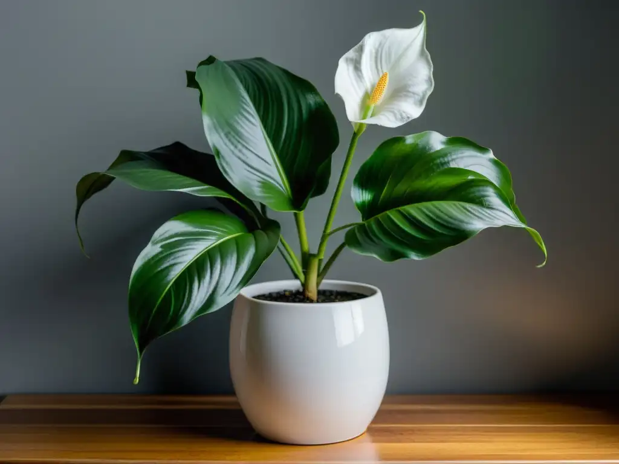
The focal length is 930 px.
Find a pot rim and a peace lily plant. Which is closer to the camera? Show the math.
Pot rim: at (297, 285), depth: about 91.2 cm
Peace lily plant: at (294, 171), depth: about 82.8 cm
Depths: 82.8 < 91.2
Closer to the camera: peace lily plant
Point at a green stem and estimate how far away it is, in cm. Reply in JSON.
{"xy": [339, 189], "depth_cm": 85.2}
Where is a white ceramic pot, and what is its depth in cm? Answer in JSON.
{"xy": [309, 363], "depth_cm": 80.4}
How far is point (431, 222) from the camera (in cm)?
77.6
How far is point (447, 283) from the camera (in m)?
0.994
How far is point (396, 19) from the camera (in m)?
0.971
